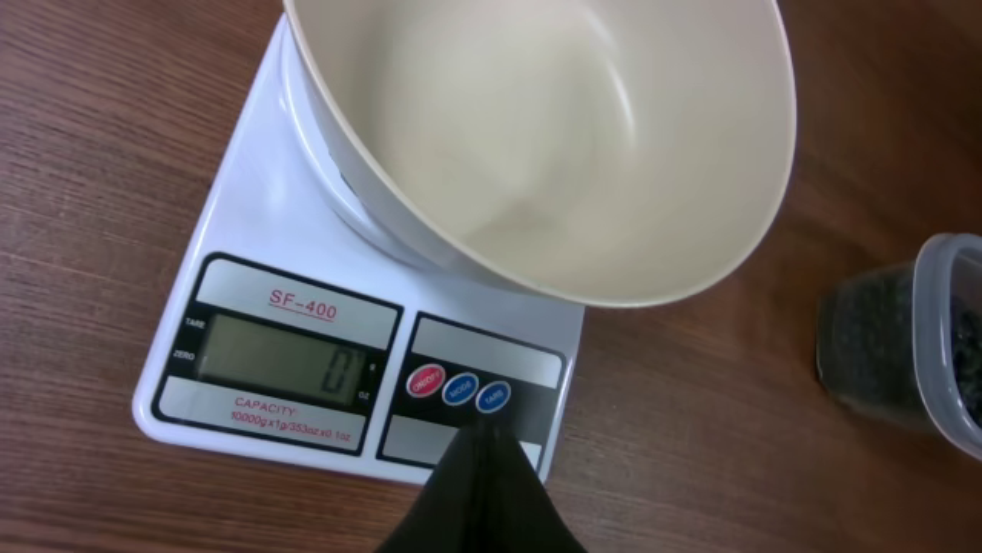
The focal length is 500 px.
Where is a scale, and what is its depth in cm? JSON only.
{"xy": [335, 351], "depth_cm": 17.5}
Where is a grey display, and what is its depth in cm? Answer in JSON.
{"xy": [261, 355], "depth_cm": 16.5}
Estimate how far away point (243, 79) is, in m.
0.195
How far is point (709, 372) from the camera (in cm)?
27.4
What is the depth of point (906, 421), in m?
0.275
